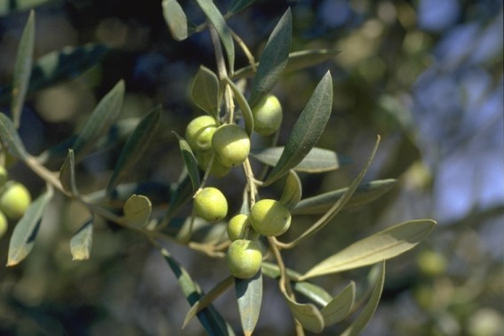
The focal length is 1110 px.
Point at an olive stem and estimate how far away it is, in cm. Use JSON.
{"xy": [250, 181], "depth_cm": 47.7}
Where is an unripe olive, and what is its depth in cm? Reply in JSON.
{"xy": [269, 218], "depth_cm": 45.5}
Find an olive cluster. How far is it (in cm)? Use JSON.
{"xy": [224, 160], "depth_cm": 46.0}
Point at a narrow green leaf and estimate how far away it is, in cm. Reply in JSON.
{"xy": [374, 248], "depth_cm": 50.9}
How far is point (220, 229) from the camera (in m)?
0.58
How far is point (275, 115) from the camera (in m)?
0.49
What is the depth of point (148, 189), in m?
0.58
